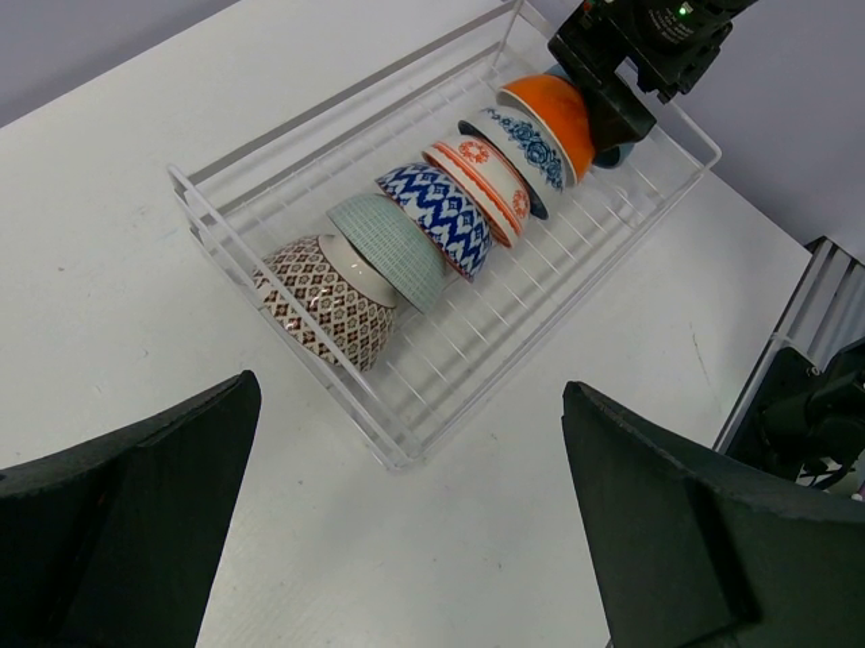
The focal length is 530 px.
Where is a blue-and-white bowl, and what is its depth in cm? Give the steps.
Location: (508, 128)
Edge pixels: (484, 109), (561, 198)
Size in pixels = sqrt((561 - 484)^2 + (198 - 109)^2) = 118 px
True size ≈ 10.0 cm
Distance = focal length * true size / size in pixels = 530 * 10.0 / 118 = 44.9 cm
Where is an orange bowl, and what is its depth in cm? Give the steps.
Location: (548, 97)
Edge pixels: (521, 78), (593, 153)
Size in pixels = sqrt((593 - 521)^2 + (153 - 78)^2) = 104 px
True size ≈ 9.3 cm
Distance = focal length * true size / size in pixels = 530 * 9.3 / 104 = 47.4 cm
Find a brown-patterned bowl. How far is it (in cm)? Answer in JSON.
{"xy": [329, 277], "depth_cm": 35.2}
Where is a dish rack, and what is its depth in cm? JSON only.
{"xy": [262, 196], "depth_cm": 50.6}
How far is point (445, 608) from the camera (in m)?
0.42
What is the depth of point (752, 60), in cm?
57.6
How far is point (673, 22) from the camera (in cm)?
34.3
